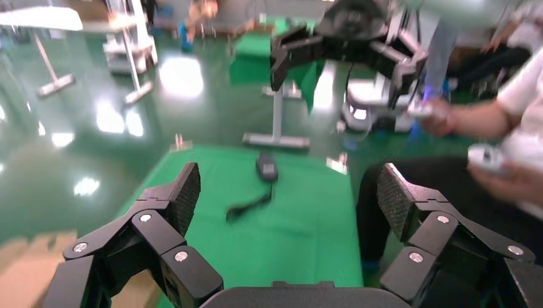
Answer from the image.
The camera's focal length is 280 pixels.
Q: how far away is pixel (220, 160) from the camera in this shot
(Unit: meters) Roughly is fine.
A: 0.9
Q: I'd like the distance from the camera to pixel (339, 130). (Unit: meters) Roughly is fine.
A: 2.3
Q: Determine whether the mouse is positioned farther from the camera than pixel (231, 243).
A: yes
